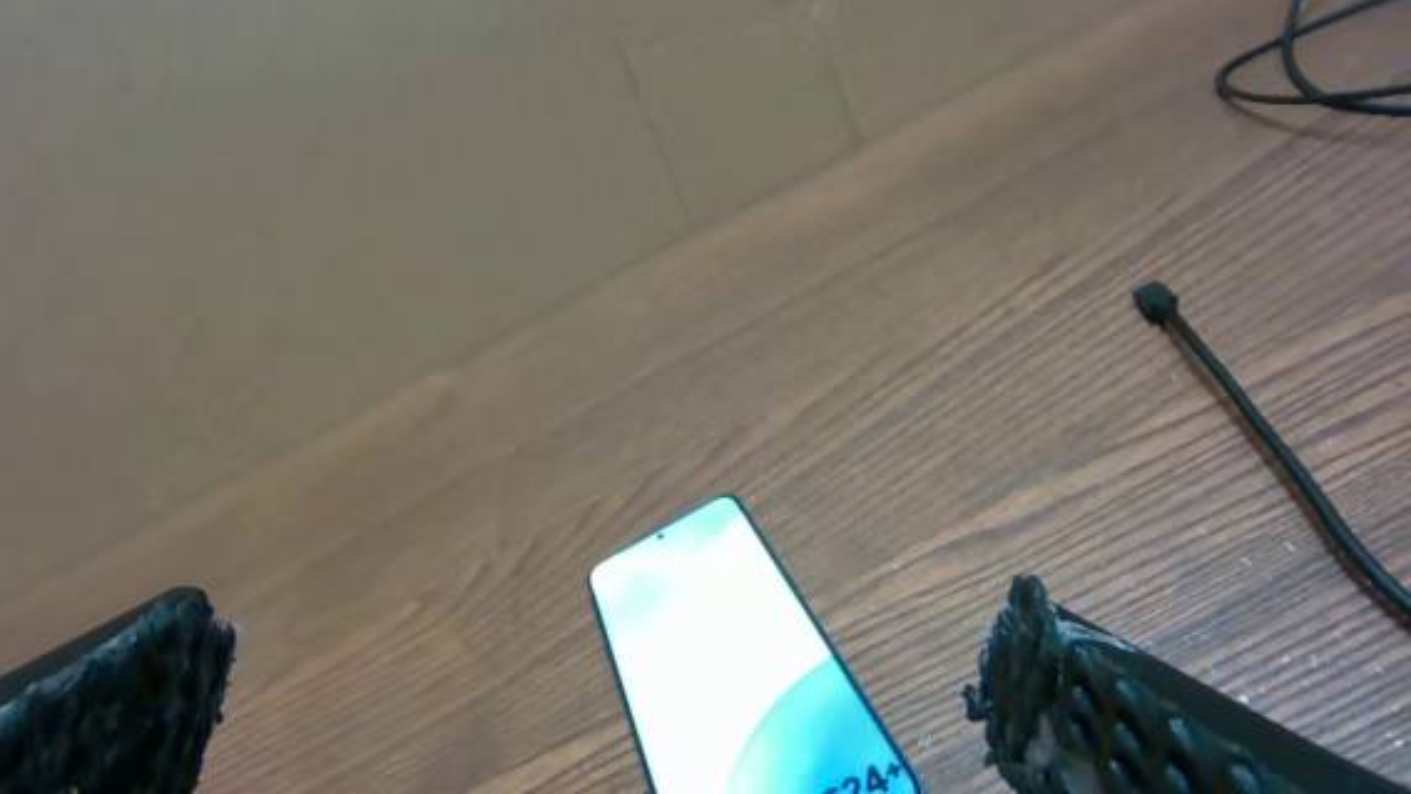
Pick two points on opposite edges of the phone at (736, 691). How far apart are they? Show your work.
Real size ~ 7.4 cm
Edges: (641, 750), (825, 637)
Apparent size = sqrt((825 - 641)**2 + (750 - 637)**2) = 216 px
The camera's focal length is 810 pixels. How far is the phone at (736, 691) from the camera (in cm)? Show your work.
Depth = focal length * real size / apparent size = 810 * 7.4 / 216 = 27.8 cm
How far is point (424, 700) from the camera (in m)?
0.347
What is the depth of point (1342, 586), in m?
0.228
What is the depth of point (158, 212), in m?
0.556
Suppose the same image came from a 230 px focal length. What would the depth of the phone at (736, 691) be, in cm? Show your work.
Depth = focal length * real size / apparent size = 230 * 7.4 / 216 = 7.9 cm
